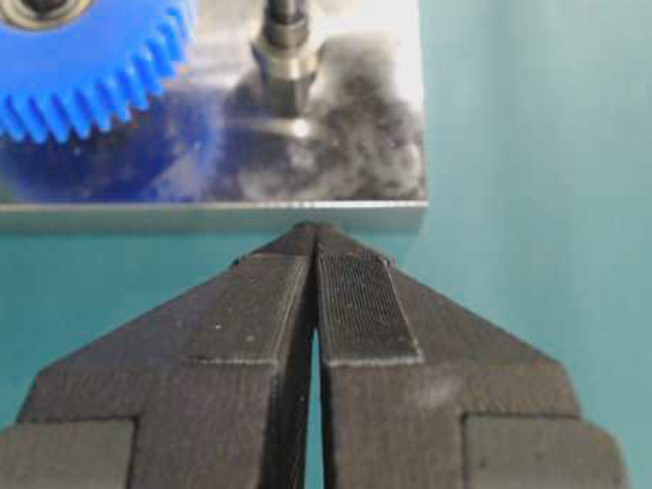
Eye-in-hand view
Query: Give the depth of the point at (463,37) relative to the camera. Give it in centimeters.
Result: approximately 33.7 centimetres
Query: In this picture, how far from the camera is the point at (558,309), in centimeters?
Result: approximately 30.0 centimetres
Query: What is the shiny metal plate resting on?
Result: A teal surface
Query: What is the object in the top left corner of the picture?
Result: A blue gear
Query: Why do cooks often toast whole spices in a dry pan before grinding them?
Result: Heating them brings out their aromatic oils and deepens their flavor.
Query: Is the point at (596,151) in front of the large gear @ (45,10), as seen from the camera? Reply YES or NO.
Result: NO
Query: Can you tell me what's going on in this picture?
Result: A black gripper with its jaws nearly closed points at a shiny metal plate that holds a blue gear and a metal post, all on a teal surface.
